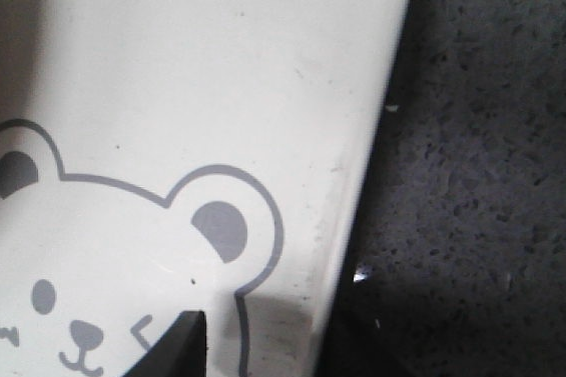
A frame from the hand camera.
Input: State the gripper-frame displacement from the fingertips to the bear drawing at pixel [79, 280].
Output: left 5.5 centimeters; up 0.3 centimeters; forward 3.0 centimeters
